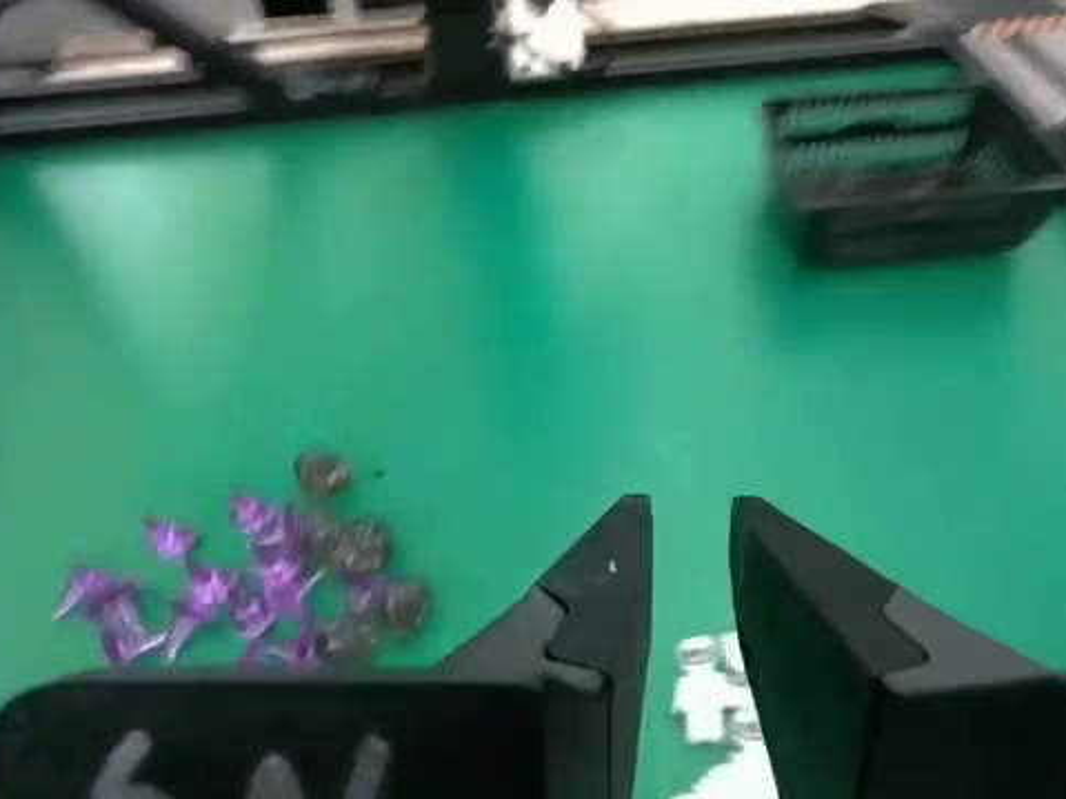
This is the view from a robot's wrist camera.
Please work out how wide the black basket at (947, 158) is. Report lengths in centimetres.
15.5 centimetres

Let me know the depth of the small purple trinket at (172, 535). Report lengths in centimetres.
30.5 centimetres

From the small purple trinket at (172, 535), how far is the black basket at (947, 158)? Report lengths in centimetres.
48.5 centimetres

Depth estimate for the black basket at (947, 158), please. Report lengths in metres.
0.468 metres

